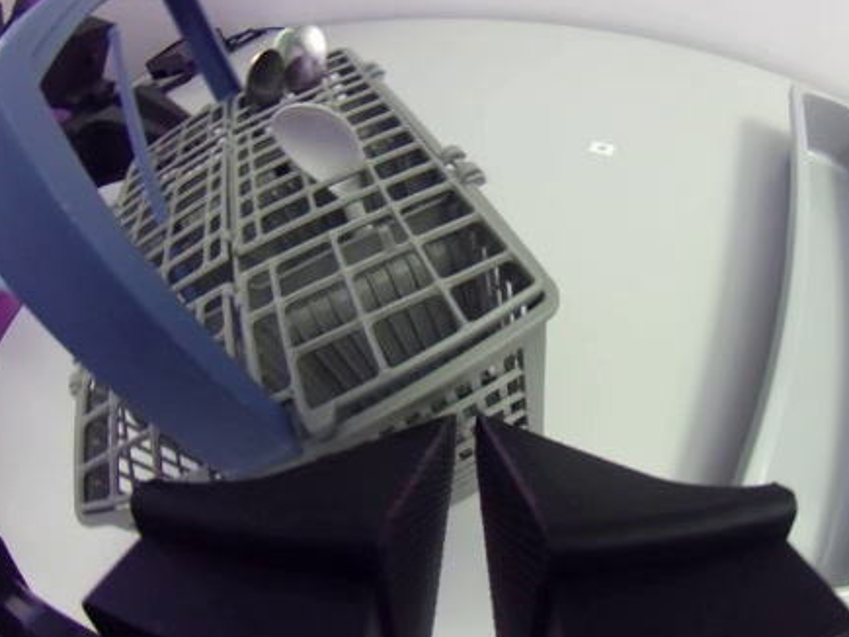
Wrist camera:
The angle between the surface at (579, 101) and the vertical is 90°.
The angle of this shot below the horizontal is 53°.
